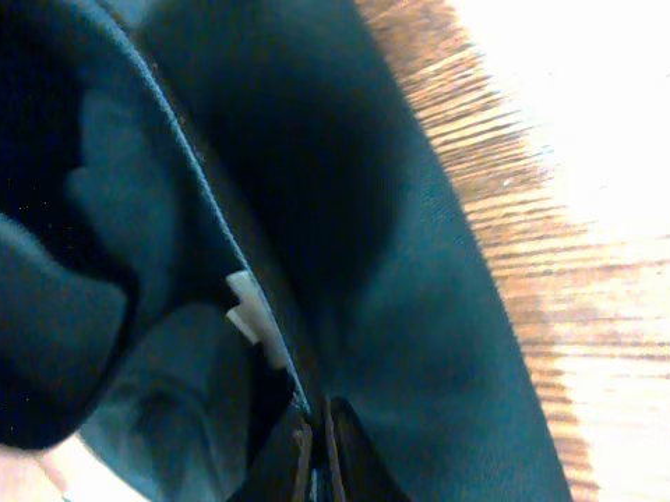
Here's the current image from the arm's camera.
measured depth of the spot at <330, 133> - 119 mm
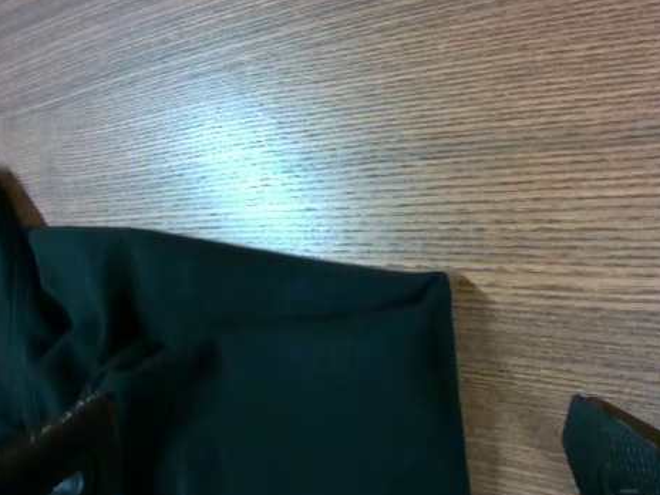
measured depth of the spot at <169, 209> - 222 mm
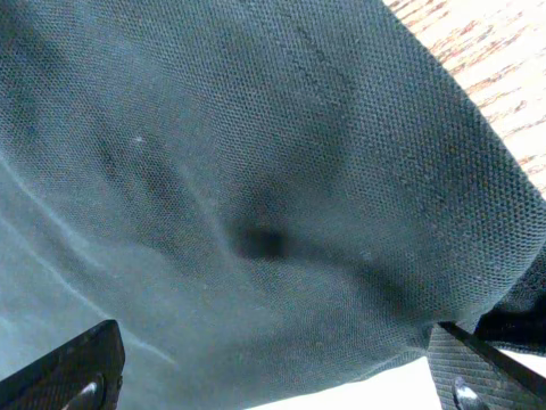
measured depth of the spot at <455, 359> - 81 mm
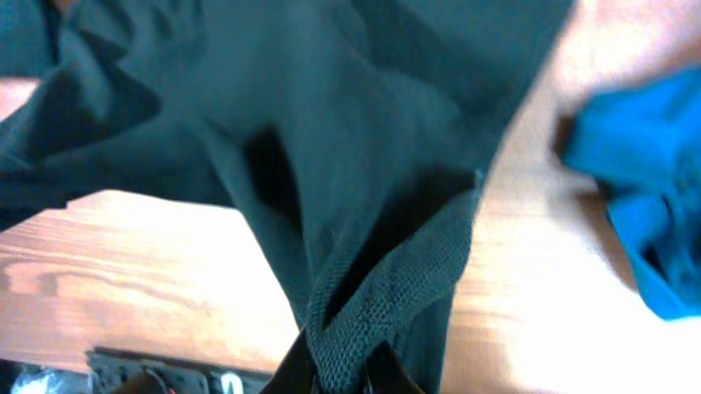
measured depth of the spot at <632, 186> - 296 mm
